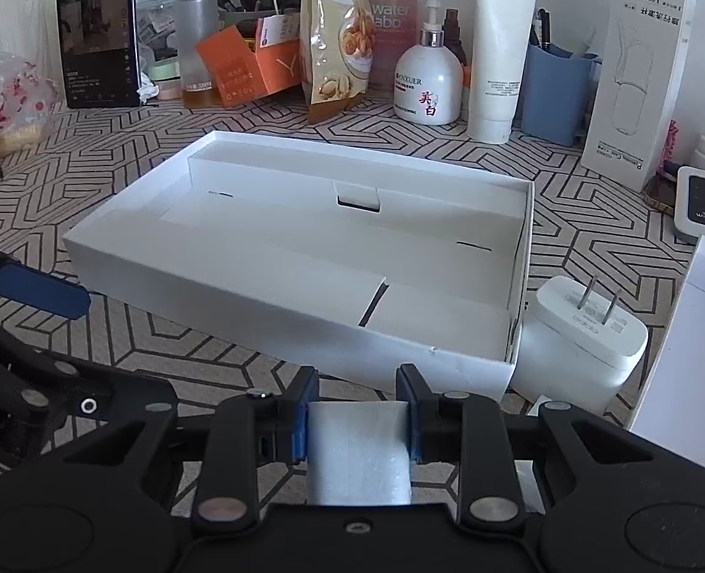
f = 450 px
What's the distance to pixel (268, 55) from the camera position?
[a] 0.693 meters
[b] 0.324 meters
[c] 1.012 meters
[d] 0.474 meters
d
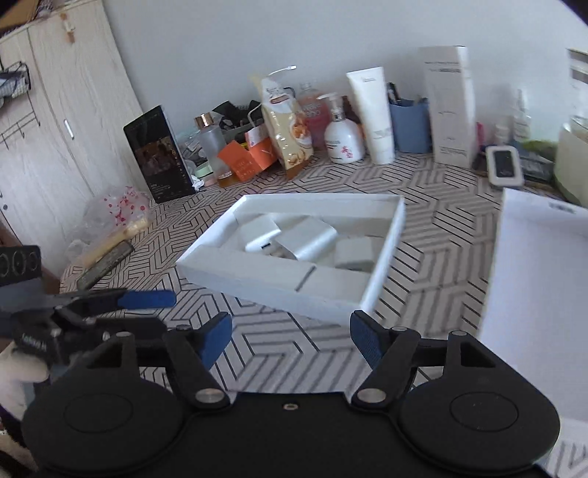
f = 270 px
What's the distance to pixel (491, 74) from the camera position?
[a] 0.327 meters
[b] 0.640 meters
a
